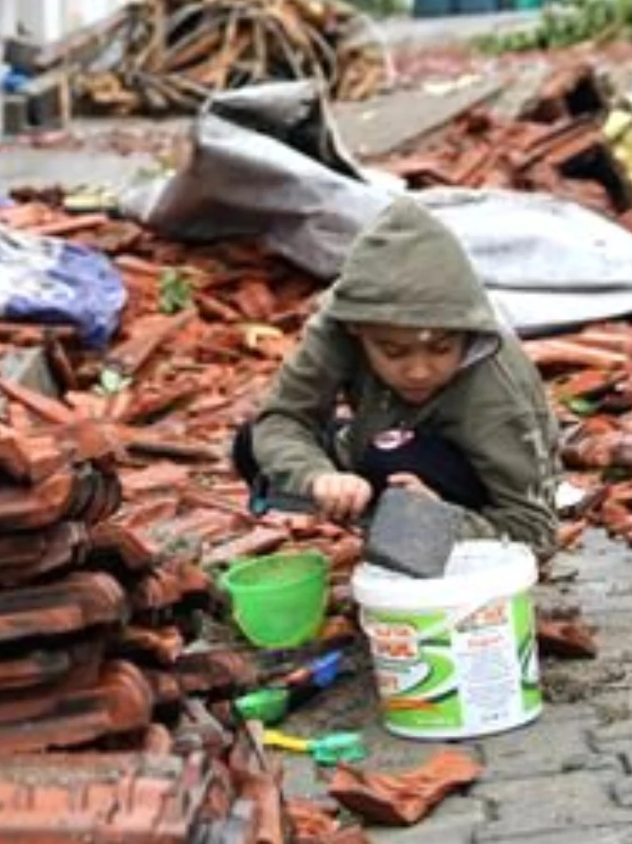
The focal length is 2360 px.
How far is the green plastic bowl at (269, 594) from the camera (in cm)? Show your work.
Edges: (221, 587), (330, 587)
Actual size ≈ 24.0 cm
Size in the image = 330 - 221 = 109 px
Depth = focal length · actual size / size in the image = 2360 · 24.0 / 109 = 519.6 cm
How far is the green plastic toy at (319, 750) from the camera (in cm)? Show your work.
Edges: (265, 746), (365, 750)
Actual size ≈ 20.0 cm
Size in the image = √((365 - 265)² + (750 - 746)²) = 100 px
Depth = focal length · actual size / size in the image = 2360 · 20.0 / 100 = 472.0 cm
